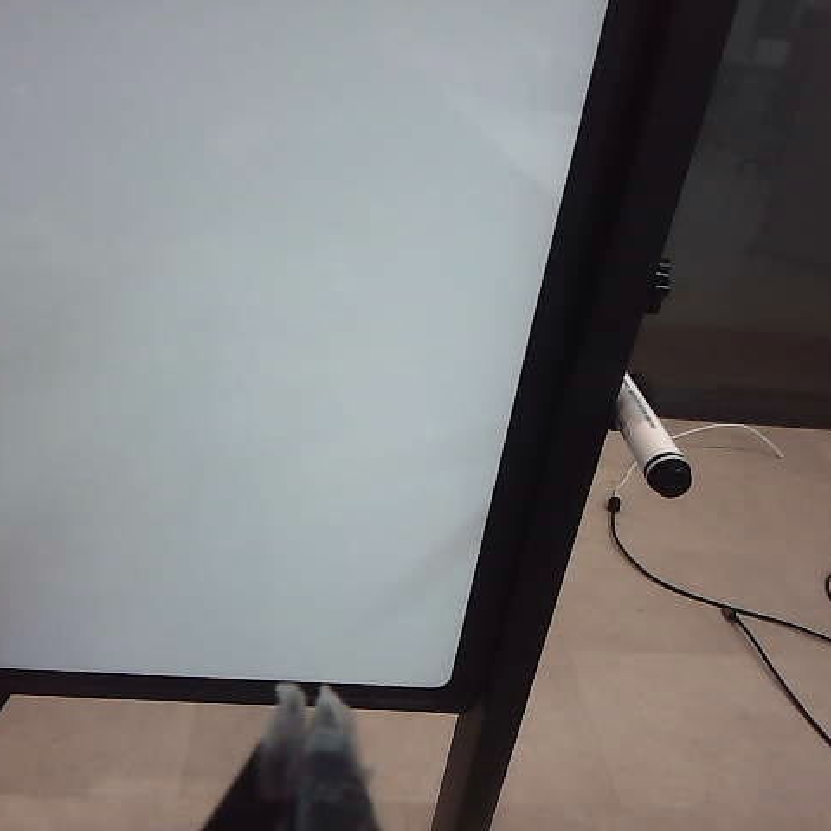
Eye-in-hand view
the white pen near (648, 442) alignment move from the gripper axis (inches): 4 right; 3 down
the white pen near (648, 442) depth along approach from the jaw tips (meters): 0.19
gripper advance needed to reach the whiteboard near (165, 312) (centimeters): 21
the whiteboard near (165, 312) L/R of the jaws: left
